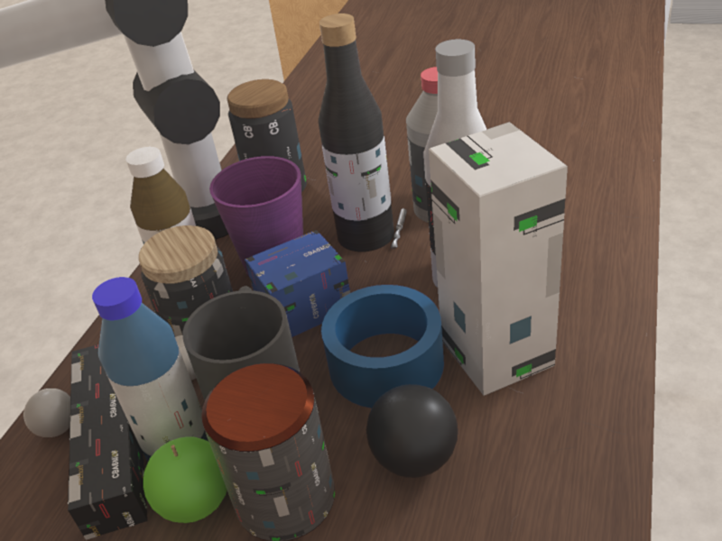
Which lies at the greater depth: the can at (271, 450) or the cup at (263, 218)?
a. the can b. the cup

b.

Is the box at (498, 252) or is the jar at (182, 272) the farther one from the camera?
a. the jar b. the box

a.

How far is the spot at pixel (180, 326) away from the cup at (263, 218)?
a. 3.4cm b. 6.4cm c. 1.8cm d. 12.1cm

d.

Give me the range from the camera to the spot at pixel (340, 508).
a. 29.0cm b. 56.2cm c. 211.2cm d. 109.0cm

b.

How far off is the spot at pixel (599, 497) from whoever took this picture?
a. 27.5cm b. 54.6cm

b.

